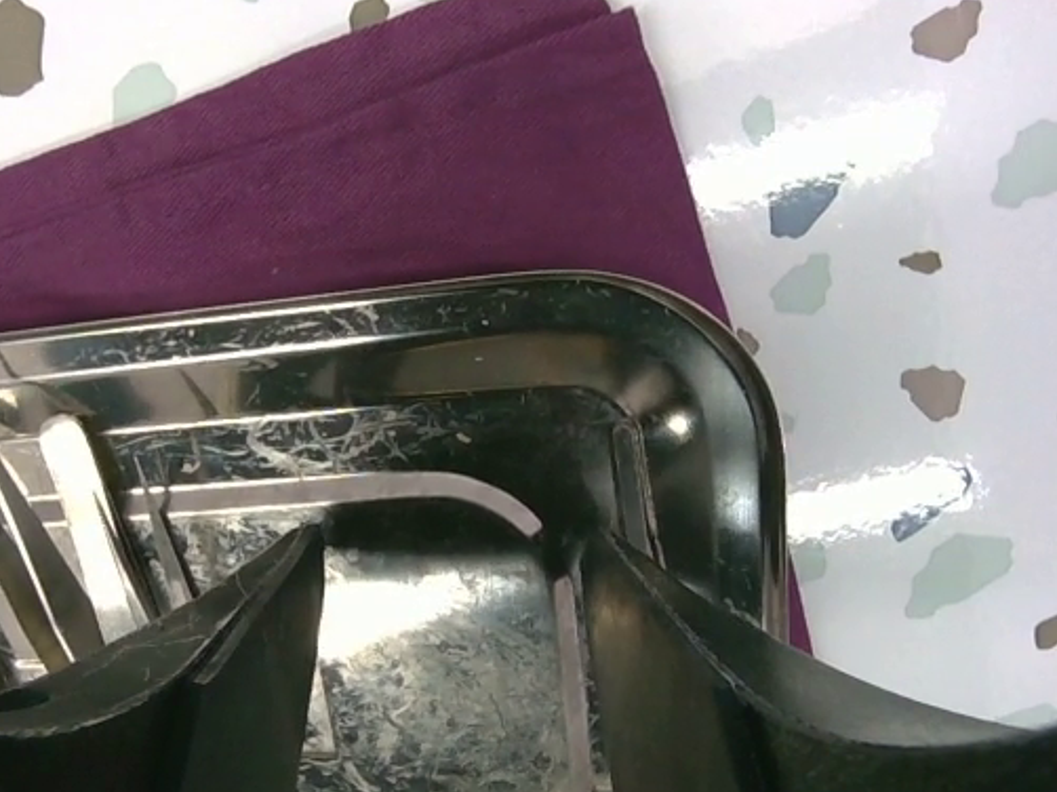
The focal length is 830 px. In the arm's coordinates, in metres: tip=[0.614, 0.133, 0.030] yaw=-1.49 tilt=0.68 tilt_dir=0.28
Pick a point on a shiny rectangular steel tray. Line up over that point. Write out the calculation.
Shiny rectangular steel tray: at (457, 426)
Where the gripper would land: (456, 538)
Error right in the picture ~ 0.001 m
Error up in the picture ~ 0.022 m
Picture right, in the arm's axes = (cos(yaw), sin(yaw)) = (cos(-1.49), sin(-1.49)) = (0.081, -0.997)
Picture up, in the arm's axes = (-sin(yaw), cos(yaw)) = (0.997, 0.081)
Move = error right * picture right + error up * picture up = 0.001 * (0.081, -0.997) + 0.022 * (0.997, 0.081) = (0.022, 0.001) m
Goal = tip + move = (0.614, 0.133) + (0.022, 0.001) = (0.636, 0.134) m
Distance to move = sqrt(0.022**2 + 0.001**2) = 0.022 m
Lined up to begin with (within 0.02 m)? 0.022 >= 0.02, so no
